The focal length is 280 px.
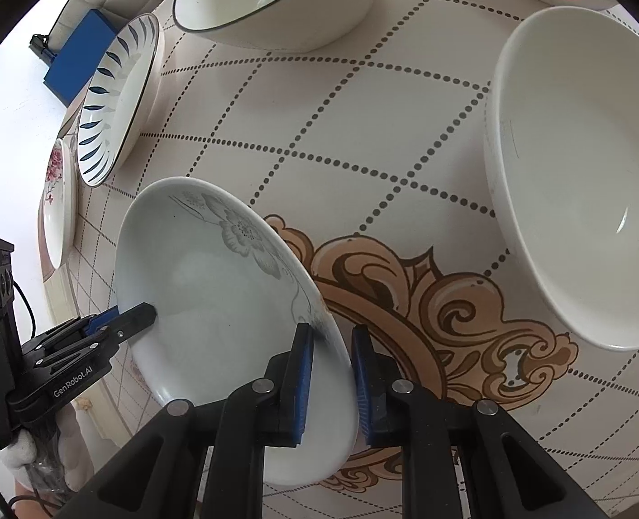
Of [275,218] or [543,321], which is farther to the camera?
[275,218]

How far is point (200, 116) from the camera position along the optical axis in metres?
0.175

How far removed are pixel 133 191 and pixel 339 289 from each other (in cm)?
22.0

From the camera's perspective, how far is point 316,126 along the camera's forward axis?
0.470 ft

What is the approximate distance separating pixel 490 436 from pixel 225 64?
246 millimetres

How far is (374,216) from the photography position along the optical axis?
0.140m

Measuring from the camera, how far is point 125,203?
0.231 meters

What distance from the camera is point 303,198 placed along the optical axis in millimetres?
154

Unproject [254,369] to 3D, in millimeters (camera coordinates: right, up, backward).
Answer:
(-43, -72, -170)

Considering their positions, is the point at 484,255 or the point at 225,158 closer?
the point at 484,255

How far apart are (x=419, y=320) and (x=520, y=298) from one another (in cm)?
5.6

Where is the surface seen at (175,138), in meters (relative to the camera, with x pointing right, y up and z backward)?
(-0.117, 0.098, -0.189)

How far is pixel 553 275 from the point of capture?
105mm

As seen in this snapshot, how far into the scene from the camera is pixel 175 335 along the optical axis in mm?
192

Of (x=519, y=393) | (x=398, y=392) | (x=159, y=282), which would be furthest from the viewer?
(x=159, y=282)

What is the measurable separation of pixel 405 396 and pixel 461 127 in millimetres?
122

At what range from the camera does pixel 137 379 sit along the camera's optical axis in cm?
29.0

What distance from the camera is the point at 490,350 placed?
125 mm

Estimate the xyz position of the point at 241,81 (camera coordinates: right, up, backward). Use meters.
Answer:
(-0.054, 0.121, -0.157)

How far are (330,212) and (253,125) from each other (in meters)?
0.077

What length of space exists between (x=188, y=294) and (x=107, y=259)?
0.608 ft

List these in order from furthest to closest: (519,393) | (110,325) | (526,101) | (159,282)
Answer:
(159,282), (110,325), (519,393), (526,101)

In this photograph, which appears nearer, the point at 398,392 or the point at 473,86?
the point at 398,392
